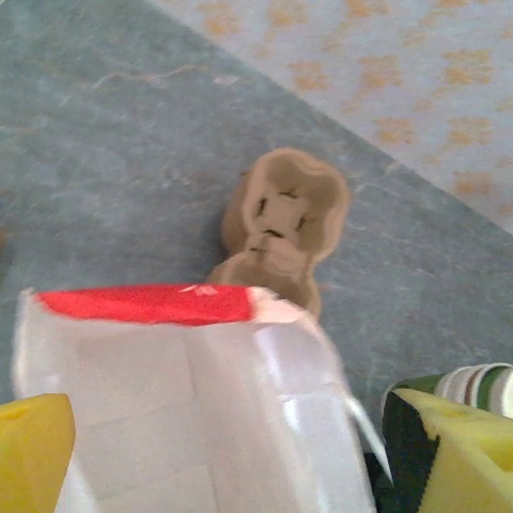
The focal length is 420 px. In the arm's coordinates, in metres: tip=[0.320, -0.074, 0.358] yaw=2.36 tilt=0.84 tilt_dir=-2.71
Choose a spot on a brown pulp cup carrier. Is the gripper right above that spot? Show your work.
Brown pulp cup carrier: at (285, 213)
Where the gripper would land: (99, 402)
Offset right in the picture ≈ 0.172 m
Offset up in the picture ≈ 0.190 m
Picture right, in the arm's axes = (cos(yaw), sin(yaw)) = (cos(2.36), sin(2.36)) = (-0.710, 0.704)
Picture up, in the arm's axes = (-sin(yaw), cos(yaw)) = (-0.704, -0.710)
Move = offset right × picture right + offset up × picture up = 0.172 × (-0.710, 0.704) + 0.190 × (-0.704, -0.710) = (-0.256, -0.014) m
New position = tip + move = (0.320, -0.074) + (-0.256, -0.014) = (0.064, -0.088) m
Length of the move = √((-0.256)² + (-0.014)²) = 0.256 m
Lined up (within 0.02 m)? 0.256 ≥ 0.02, so no
